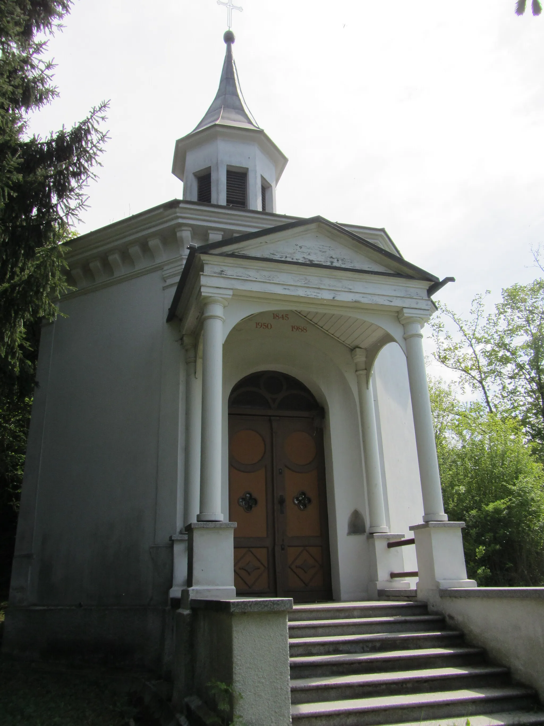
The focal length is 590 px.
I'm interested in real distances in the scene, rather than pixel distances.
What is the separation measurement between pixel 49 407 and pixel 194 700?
18.3 ft

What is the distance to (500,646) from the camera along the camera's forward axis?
5.39 meters

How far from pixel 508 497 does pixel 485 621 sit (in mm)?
8375

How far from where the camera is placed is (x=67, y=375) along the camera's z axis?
9.28 metres

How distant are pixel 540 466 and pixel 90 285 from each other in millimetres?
12165

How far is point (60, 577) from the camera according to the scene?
8039 millimetres

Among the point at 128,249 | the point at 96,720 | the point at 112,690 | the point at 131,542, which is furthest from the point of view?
the point at 128,249

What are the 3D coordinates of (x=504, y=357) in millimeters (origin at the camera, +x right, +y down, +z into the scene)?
(9870, -214, 25062)

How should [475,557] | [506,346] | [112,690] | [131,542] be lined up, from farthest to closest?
1. [506,346]
2. [475,557]
3. [131,542]
4. [112,690]

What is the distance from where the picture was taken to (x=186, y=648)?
17.7 ft

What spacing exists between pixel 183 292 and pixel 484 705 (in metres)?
5.52

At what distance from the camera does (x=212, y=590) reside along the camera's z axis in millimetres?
5703

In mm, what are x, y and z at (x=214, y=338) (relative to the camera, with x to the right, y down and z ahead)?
(-651, -281, 6652)

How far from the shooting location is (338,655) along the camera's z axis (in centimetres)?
532

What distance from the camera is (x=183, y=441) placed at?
7785 mm

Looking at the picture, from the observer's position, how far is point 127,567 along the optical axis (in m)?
7.51

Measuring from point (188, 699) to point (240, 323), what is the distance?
5174mm

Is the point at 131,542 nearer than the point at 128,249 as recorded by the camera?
Yes

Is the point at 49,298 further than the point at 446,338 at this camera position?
No

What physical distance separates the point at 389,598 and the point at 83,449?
15.4ft

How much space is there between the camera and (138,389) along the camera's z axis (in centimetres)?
837

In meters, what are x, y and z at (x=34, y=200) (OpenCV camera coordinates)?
(-3.10, -2.12, 7.72)

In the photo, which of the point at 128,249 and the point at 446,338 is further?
the point at 446,338
